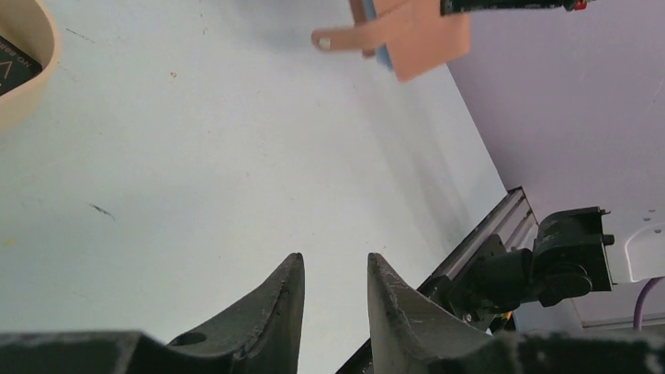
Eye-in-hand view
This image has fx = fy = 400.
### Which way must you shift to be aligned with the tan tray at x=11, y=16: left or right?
My answer: left.

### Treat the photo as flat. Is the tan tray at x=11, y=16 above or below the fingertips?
In the photo, the tan tray at x=11, y=16 is above the fingertips.

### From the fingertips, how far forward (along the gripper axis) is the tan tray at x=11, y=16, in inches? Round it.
Looks like 5 in.

